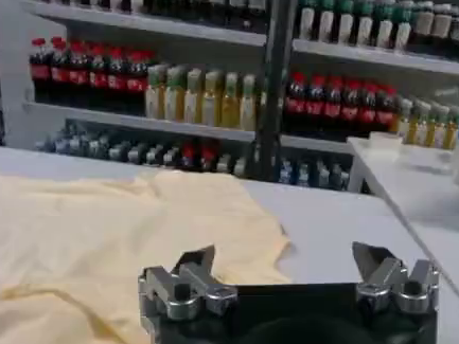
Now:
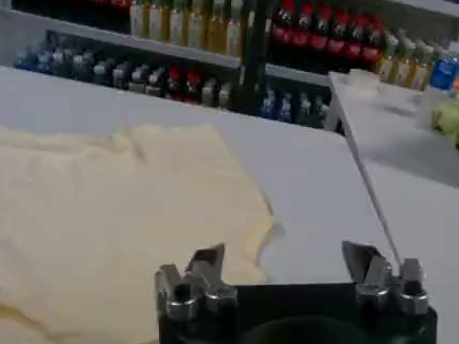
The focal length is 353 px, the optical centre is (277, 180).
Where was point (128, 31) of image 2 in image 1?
[144, 113]
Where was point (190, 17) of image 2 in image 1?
[204, 96]
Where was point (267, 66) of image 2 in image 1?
[282, 137]
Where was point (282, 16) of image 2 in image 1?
[294, 89]
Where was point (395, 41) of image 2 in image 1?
[410, 104]
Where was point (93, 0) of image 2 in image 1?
[111, 88]
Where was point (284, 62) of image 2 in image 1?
[299, 133]
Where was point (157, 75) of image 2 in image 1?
[171, 154]
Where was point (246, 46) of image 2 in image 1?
[260, 119]
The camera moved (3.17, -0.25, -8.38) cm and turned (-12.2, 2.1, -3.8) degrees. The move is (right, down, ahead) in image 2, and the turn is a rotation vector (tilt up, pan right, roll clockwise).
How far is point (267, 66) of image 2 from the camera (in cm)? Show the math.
In image 1: (282, 137)
Lens distortion: small
Without the rotation = (282, 137) rotated by (12.2, -2.1, 3.8) degrees = (275, 58)
Parallax in x = 275 - 267 = 8 px, too small to triangulate
Depth by eye ~ 137.7 cm
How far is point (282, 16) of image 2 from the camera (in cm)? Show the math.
In image 1: (294, 89)
Lens distortion: small
Without the rotation = (294, 89) rotated by (12.2, -2.1, 3.8) degrees = (291, 4)
Parallax in y = 4 - 16 = -12 px
Pixels from centre = 4 - 180 = -176 px
Depth = (focal length * move down - pixels from centre * move ahead) / parallax = (353 * (-0.25) - (-176) * (-8.38)) / (-12) = (-88.25 - 1474.88) / (-12) = -1563.13 / (-12) = 130.3 cm
